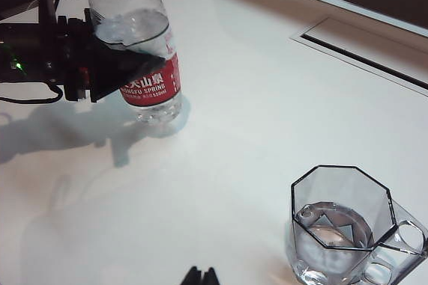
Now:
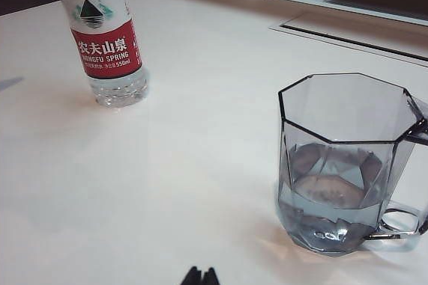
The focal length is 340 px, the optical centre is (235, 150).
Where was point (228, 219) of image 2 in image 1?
[247, 255]
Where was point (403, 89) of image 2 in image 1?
[386, 190]
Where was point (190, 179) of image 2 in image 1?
[217, 214]
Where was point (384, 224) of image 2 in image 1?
[365, 274]
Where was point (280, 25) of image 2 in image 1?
[301, 35]
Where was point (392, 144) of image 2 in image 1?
[368, 252]
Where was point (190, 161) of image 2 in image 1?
[217, 195]
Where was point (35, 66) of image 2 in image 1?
hidden
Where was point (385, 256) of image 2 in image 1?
out of view
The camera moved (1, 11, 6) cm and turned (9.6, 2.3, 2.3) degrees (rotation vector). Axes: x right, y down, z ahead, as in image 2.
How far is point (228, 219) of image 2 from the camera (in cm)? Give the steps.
Match in image 1: (247, 255)
Lens distortion: small
Corrected for the turn = (247, 255) rotated by (-9.6, -2.3, -2.3) degrees = (239, 321)
Parallax in y = 321 - 219 = 102 px
Pixels from centre = 321 - 150 = 171 px
Depth = (focal length * move down - pixels from centre * move ahead) / parallax = (340 * 11 - 171 * 6) / 102 = (3740 - 1026) / 102 = 2714 / 102 = 26.6 cm
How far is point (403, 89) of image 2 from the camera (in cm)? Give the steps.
Match in image 1: (386, 190)
Lens distortion: small
Corrected for the turn = (386, 190) rotated by (-9.6, -2.3, -2.3) degrees = (377, 242)
Parallax in y = 242 - 89 = 153 px
Pixels from centre = 242 - 150 = 92 px
Depth = (focal length * move down - pixels from centre * move ahead) / parallax = (340 * 11 - 92 * 6) / 153 = (3740 - 552) / 153 = 3188 / 153 = 20.8 cm
